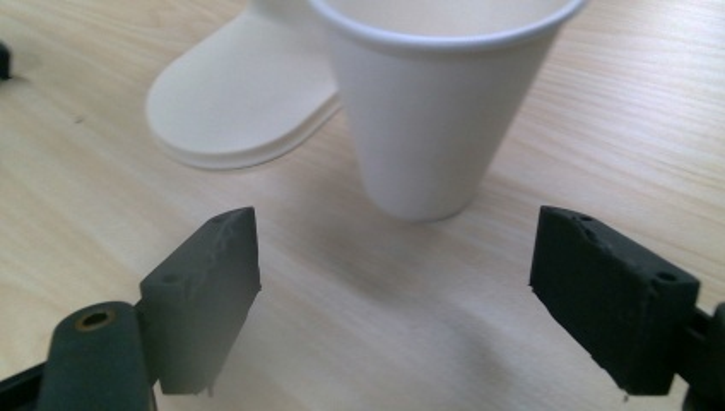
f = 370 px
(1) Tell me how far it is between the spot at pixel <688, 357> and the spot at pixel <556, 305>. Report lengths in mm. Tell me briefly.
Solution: Around 26 millimetres, point to point.
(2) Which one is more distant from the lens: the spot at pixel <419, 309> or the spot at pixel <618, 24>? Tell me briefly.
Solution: The spot at pixel <618, 24>, by depth.
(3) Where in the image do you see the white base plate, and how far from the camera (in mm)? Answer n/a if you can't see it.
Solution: <238, 103>, 199 millimetres
